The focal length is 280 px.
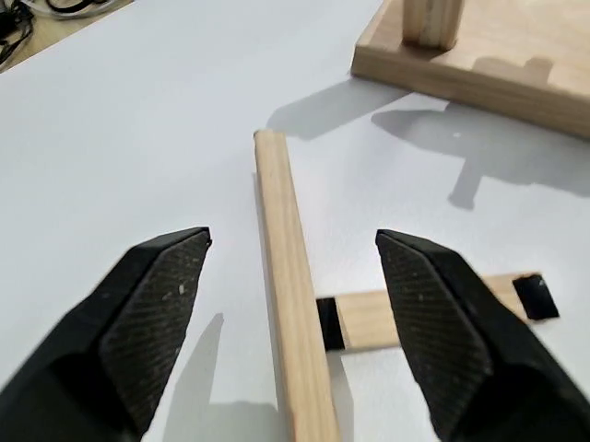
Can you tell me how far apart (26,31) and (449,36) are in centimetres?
52.5

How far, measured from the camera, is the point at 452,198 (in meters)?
0.188

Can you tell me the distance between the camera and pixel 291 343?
12.1cm

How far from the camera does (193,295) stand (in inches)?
3.50

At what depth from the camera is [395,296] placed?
8.8cm

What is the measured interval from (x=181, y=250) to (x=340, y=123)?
0.183 meters

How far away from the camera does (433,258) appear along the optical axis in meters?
0.069

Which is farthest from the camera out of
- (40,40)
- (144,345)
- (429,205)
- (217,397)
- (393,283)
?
(40,40)

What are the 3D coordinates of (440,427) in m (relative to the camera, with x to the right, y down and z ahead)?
(0.033, 0.045, 0.064)

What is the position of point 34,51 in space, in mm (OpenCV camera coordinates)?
(-330, -227, 344)

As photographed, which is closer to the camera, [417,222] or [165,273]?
[165,273]

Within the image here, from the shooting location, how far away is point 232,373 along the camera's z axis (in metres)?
0.147

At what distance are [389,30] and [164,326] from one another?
0.888ft

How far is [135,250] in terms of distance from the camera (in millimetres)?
70

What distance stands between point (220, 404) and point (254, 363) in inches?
0.98

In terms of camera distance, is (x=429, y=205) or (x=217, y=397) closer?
(x=217, y=397)

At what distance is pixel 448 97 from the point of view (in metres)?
0.222

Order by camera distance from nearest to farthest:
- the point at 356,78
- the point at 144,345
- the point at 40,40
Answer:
1. the point at 144,345
2. the point at 356,78
3. the point at 40,40

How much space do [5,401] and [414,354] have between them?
8.2cm

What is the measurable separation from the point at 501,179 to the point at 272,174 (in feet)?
0.521

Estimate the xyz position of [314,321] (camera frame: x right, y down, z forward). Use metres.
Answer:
(0.009, 0.042, 0.126)

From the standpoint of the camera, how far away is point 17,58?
0.341 m

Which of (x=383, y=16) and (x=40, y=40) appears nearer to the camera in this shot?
(x=383, y=16)
